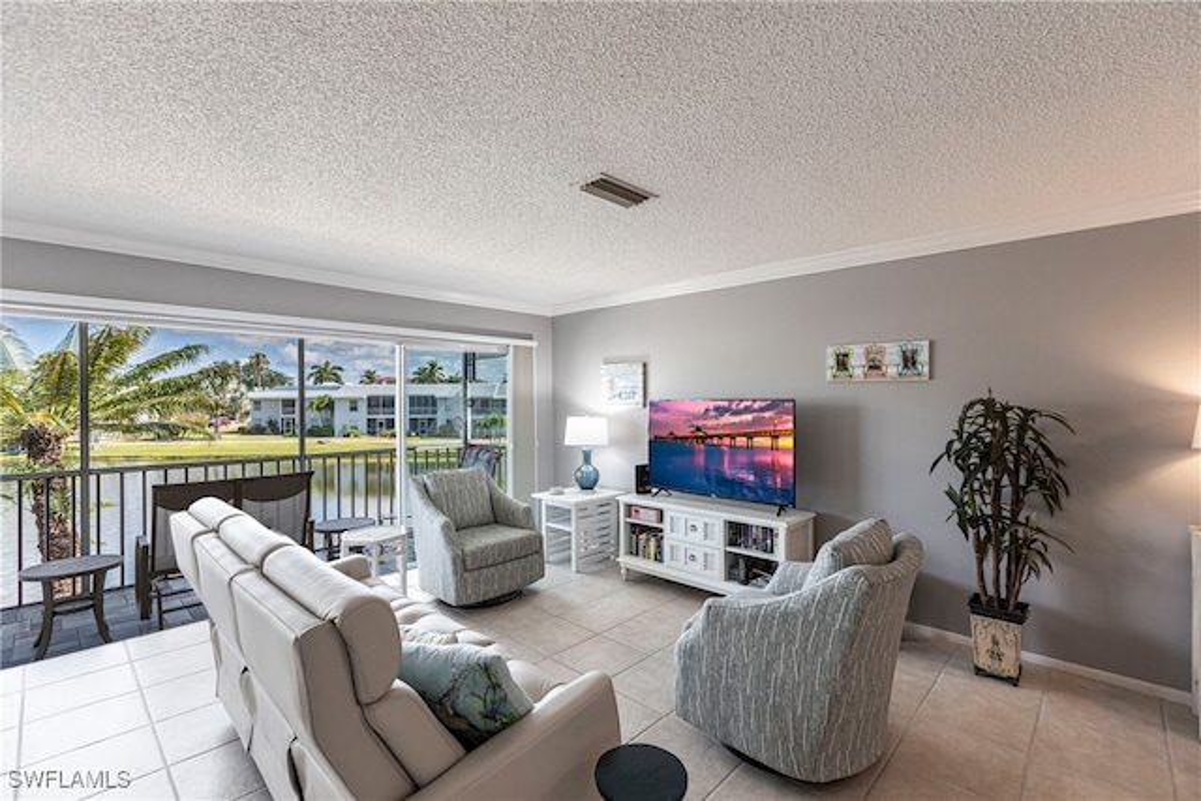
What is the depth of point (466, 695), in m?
1.438
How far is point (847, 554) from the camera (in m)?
2.041
